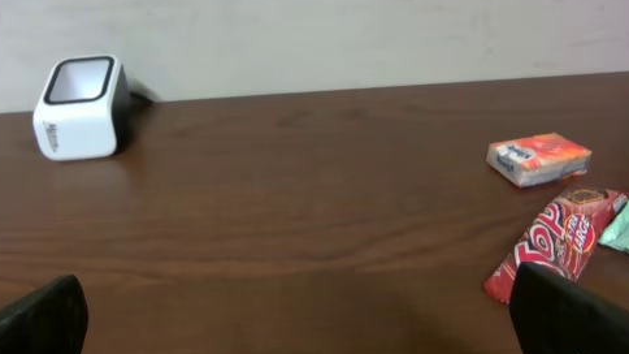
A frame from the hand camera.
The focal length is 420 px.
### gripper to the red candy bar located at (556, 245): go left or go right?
right

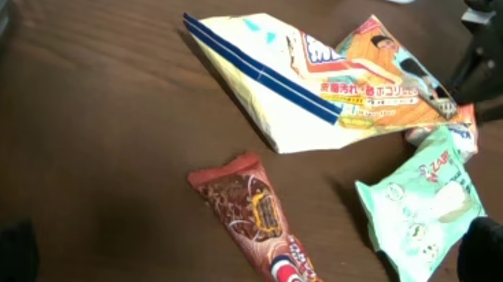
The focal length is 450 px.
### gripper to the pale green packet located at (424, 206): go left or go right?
right

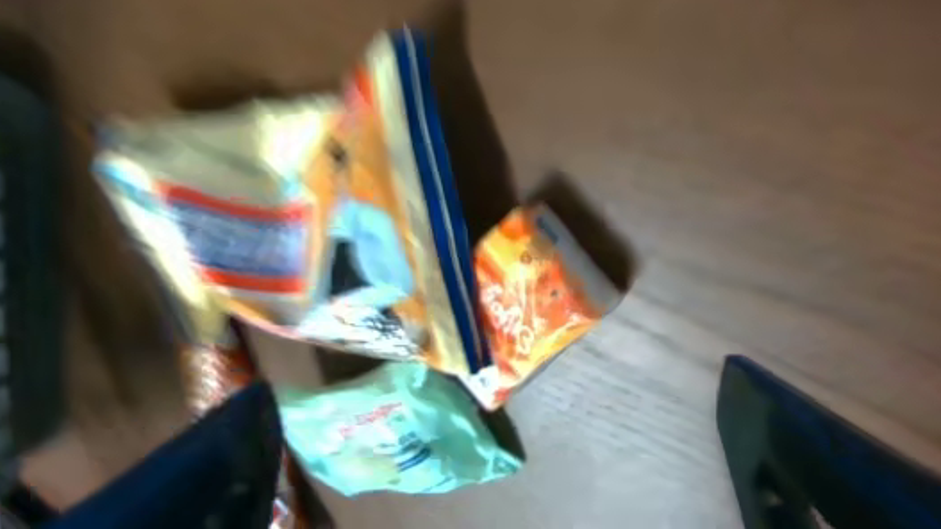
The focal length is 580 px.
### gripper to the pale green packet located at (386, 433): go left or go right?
left

